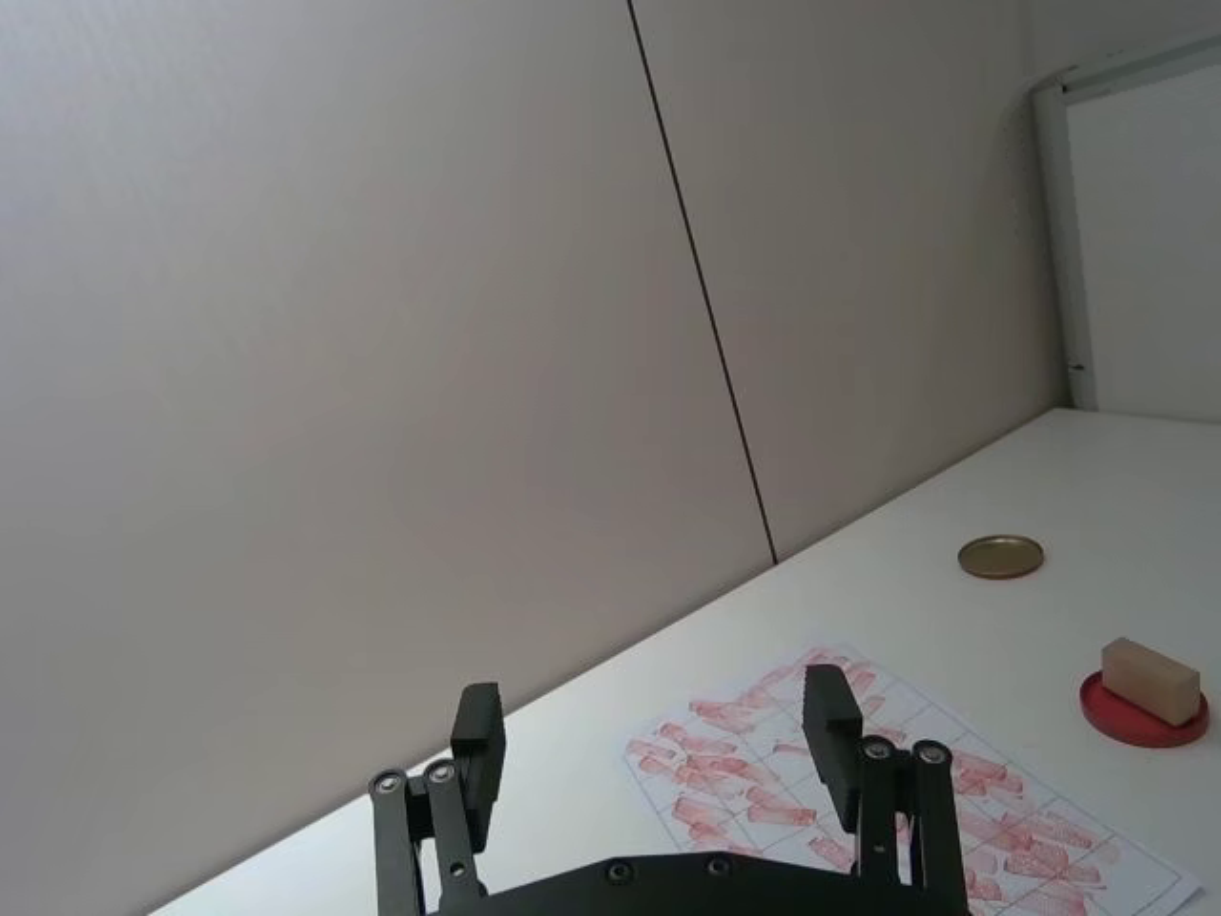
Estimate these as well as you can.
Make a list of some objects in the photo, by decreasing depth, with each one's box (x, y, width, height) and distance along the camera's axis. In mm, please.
- white framed board: [1034, 36, 187, 386], 724 mm
- gold metal lid: [958, 534, 87, 46], 635 mm
- paper with red marks: [624, 645, 574, 271], 496 mm
- red round dish: [1080, 672, 130, 76], 436 mm
- beige wooden block: [1103, 637, 97, 90], 421 mm

